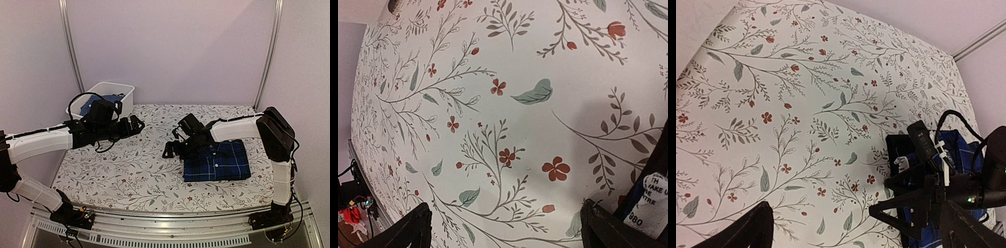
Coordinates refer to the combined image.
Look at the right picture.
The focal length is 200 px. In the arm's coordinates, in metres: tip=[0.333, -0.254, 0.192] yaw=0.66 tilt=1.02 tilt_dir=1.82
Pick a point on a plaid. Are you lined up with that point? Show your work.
Plaid: pixel (960, 145)
Spot straight below the gripper: (781, 203)
Offset right in the picture ≈ 0.363 m
Offset up in the picture ≈ 0.120 m
Picture right, in the arm's axes = (cos(yaw), sin(yaw)) = (cos(0.66), sin(0.66)) = (0.790, 0.613)
Picture up, in the arm's axes = (-sin(yaw), cos(yaw)) = (-0.613, 0.790)
Move = offset right × picture right + offset up × picture up = 0.363 × (0.790, 0.613) + 0.120 × (-0.613, 0.790) = (0.213, 0.317) m
Target = tip + move = (0.333, -0.254) + (0.213, 0.317) = (0.546, 0.063) m
Length of the move = √(0.213² + 0.317²) = 0.382 m
Lined up (within 0.02 m)? 0.382 ≥ 0.02, so no
